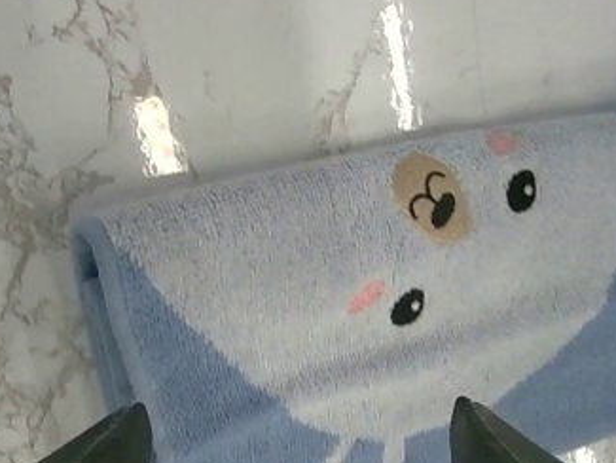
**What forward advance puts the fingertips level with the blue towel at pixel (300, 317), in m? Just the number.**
0.062

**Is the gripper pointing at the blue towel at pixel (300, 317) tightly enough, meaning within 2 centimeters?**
no

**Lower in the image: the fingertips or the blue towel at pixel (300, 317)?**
the fingertips

